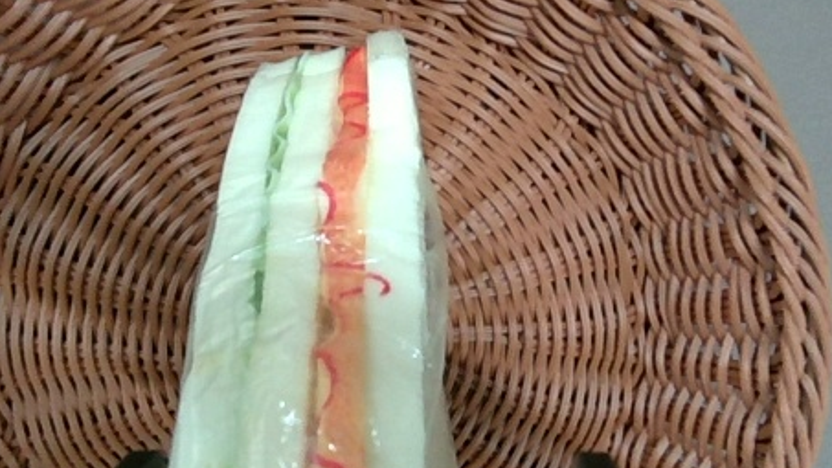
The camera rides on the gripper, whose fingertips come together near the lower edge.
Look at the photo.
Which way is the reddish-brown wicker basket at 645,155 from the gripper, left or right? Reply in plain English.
In this image, the reddish-brown wicker basket at 645,155 sits on the gripper's right.
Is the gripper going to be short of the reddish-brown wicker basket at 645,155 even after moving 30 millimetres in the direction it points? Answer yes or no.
yes
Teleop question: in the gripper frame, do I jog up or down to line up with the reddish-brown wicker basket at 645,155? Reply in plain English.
In the end effector's frame, pointing straight at the reddish-brown wicker basket at 645,155 requires the gripper to move up.
